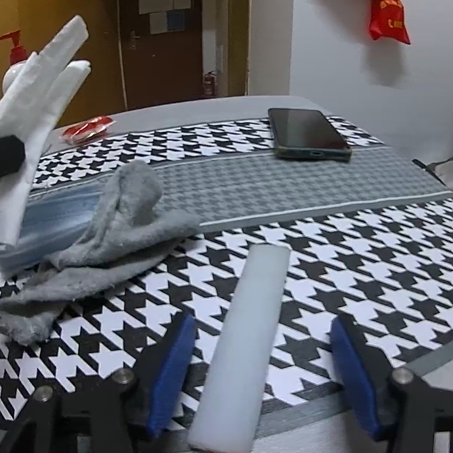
The breadth of the white translucent soft bar located at [226, 419] is about 22 mm.
Seen from the camera, the white translucent soft bar located at [226, 419] lies at a depth of 86 mm.
The range from the camera to the grey fabric rag located at [125, 239] is 141 mm.
The straight-line distance between the white translucent soft bar located at [226, 419] and the grey fabric rag located at [125, 239] is 102 mm.
